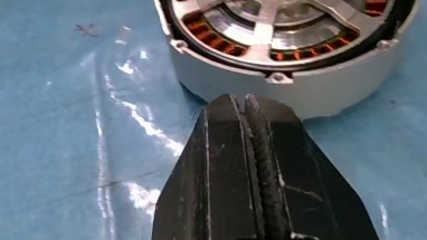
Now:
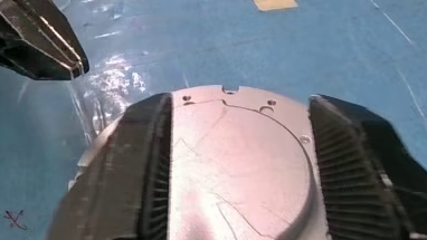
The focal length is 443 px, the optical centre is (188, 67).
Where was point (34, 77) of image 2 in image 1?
moved
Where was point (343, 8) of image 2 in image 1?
out of view
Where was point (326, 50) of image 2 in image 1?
out of view
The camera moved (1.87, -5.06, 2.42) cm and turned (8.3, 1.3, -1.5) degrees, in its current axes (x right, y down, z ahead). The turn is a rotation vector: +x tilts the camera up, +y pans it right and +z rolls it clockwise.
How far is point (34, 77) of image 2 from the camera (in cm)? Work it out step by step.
In image 1: it moved, so can't triangulate
Estimated depth ≈ 14.6 cm
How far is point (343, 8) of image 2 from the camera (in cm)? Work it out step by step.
In image 1: out of view, so can't triangulate
Estimated depth ≈ 26.8 cm
